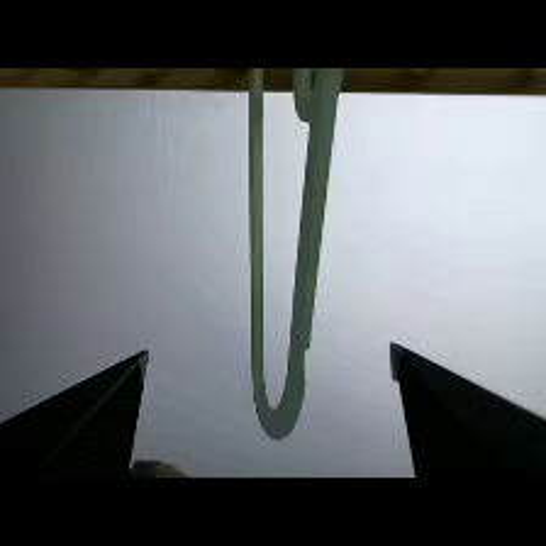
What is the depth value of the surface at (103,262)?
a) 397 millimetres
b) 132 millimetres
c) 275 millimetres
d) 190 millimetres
a)
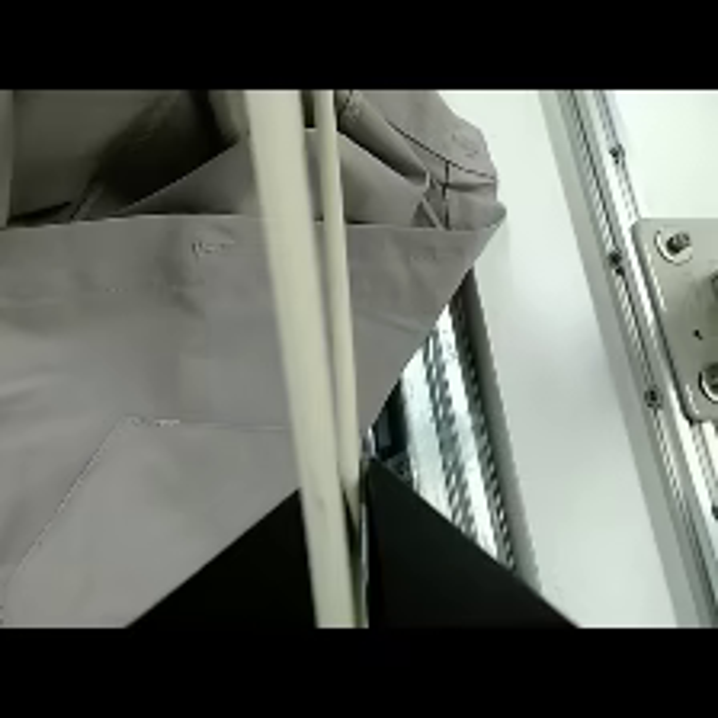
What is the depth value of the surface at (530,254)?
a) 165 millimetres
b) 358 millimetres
b)
